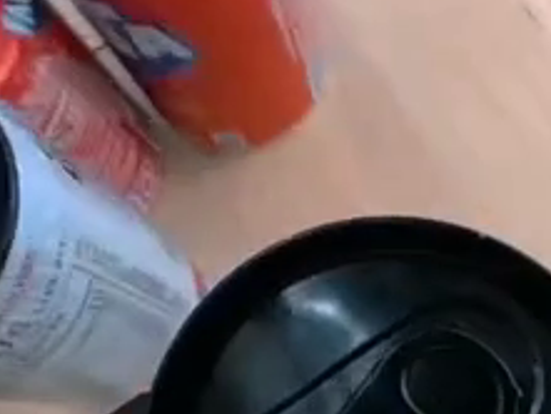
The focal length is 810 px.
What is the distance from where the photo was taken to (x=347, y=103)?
0.981 feet

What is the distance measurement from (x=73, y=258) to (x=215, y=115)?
0.120m

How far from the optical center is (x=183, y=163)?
30.2cm

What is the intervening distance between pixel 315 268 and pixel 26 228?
6.2 cm

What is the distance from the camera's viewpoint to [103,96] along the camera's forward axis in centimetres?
23.7

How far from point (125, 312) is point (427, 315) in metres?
0.102

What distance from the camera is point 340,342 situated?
0.091 metres

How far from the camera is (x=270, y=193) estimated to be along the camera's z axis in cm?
29.4

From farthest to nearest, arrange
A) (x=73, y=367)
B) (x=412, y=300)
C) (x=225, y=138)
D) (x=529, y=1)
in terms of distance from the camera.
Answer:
(x=529, y=1) → (x=225, y=138) → (x=73, y=367) → (x=412, y=300)

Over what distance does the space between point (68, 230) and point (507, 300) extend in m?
0.086

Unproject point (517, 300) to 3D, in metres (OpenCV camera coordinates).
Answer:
(0.028, 0.011, 0.091)

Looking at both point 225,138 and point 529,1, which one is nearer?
point 225,138

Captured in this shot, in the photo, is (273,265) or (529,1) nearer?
(273,265)

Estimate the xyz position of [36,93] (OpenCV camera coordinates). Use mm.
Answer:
(-57, -27, 203)

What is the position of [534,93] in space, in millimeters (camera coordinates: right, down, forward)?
(93, -40, 289)

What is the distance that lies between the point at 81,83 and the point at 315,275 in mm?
144

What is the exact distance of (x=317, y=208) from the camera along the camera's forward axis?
0.949ft

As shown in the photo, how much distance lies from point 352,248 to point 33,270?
0.067 meters

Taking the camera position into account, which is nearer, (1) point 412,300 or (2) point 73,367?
(1) point 412,300

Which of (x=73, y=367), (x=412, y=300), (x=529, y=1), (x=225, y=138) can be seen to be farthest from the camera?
(x=529, y=1)

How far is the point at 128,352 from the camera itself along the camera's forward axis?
19.1 centimetres

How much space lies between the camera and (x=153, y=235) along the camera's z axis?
0.679ft

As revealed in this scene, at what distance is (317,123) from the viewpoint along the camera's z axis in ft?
0.980
